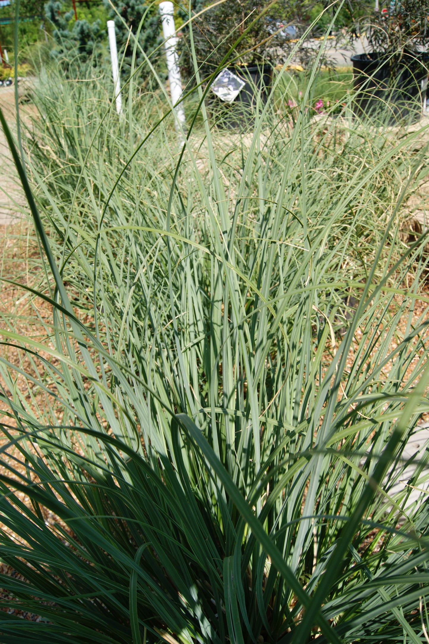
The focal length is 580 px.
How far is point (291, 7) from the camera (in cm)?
365.4
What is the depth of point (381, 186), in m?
2.135
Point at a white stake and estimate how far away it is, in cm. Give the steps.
Position in the image: (115, 65)
Endpoints: (110, 20), (120, 113)
Apparent span = sqrt((120 - 110)^2 + (113 - 20)^2) = 94 px
Physical span: about 59.1 cm
Distance = focal length * physical span / apparent span = 580 * 59.1 / 94 = 364.7 cm
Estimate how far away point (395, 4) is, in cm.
321.7
